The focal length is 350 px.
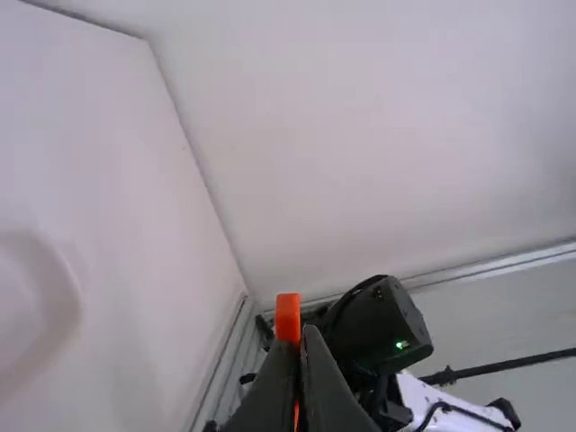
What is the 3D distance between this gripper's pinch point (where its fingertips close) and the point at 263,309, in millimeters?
947

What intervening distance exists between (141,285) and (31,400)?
23.0 cm

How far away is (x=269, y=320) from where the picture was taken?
38.60 inches

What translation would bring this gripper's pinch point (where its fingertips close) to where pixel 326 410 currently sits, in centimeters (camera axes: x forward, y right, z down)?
(-3.9, 0.4, -0.4)

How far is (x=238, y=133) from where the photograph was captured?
0.889 metres

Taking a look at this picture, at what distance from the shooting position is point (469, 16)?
74.7cm

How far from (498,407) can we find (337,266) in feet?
1.889

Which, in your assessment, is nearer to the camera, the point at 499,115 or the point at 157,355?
the point at 157,355

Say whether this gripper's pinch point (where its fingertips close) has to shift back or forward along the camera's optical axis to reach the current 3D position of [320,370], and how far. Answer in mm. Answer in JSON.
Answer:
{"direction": "back", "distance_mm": 26}

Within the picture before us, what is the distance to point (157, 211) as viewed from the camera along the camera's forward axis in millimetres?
680

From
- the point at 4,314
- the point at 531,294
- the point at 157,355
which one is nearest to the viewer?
the point at 4,314

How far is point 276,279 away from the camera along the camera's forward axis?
3.288 feet

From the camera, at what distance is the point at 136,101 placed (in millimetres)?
713

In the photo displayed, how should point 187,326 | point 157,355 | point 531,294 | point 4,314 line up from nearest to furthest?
point 4,314, point 157,355, point 187,326, point 531,294

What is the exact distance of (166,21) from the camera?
80.2 centimetres

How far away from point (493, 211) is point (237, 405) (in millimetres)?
753

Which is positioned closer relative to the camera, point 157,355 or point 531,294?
point 157,355

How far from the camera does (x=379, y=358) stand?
10.16 inches

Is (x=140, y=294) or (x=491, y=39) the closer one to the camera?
(x=140, y=294)

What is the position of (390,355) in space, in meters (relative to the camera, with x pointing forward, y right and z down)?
(0.257, 0.069, 0.100)

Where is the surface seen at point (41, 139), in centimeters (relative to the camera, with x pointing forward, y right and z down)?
(45.6, -33.3, -10.6)

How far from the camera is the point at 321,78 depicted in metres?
0.823

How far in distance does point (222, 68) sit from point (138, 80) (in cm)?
20.0

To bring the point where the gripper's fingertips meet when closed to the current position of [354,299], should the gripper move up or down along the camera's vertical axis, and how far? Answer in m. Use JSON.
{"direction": "down", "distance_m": 0.027}

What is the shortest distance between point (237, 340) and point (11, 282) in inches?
19.65

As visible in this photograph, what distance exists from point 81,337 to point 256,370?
0.483 metres

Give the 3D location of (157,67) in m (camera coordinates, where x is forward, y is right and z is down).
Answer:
(0.847, -0.337, -0.368)
